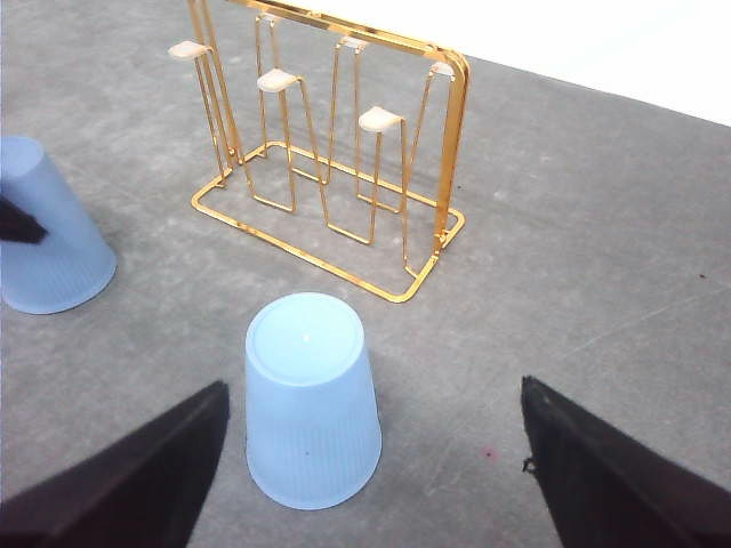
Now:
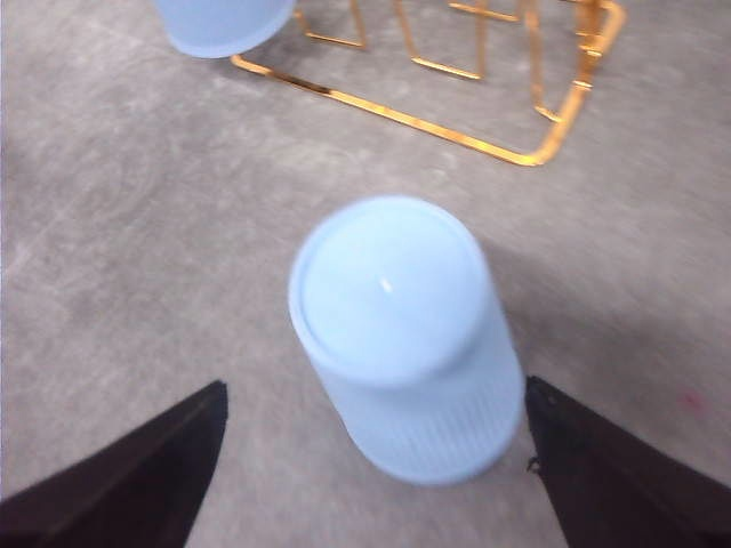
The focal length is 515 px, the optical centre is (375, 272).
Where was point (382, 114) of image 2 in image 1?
[299, 256]
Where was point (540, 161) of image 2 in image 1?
[404, 300]
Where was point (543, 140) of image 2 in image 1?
[406, 288]
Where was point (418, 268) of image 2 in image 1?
[325, 328]
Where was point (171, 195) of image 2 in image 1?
[121, 298]
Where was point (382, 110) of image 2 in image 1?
[299, 252]
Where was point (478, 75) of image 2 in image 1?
[368, 241]
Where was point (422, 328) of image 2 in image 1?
[324, 359]
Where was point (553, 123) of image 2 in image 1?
[413, 278]
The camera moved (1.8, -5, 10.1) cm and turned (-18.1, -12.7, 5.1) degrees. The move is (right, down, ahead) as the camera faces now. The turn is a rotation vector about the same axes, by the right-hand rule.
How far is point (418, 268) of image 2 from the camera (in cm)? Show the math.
In image 1: (325, 328)
Lens distortion: small
Without the rotation = (325, 328) rotated by (18.1, 12.7, -5.1) degrees = (438, 162)
Disparity in y = 162 - 268 = -106 px
Pixels from centre = 162 - 272 = -110 px
Depth = (focal length * move down - pixels from centre * move ahead) / disparity = (515 * (-5) - (-110) * 10.1) / (-106) = (-2575 - (-1111)) / (-106) = -1464 / (-106) = 13.8 cm
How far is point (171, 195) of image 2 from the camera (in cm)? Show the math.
In image 1: (121, 298)
Lens distortion: small
Without the rotation = (121, 298) rotated by (18.1, 12.7, -5.1) degrees = (243, 153)
Disparity in x = 243 - 171 = 72 px
Pixels from centre = 243 - 375 = -132 px
Depth = (focal length * move right - pixels from centre * move ahead) / disparity = (515 * 1.8 - (-132) * 10.1) / 72 = (927 - (-1333.2)) / 72 = 2260.2 / 72 = 31.4 cm
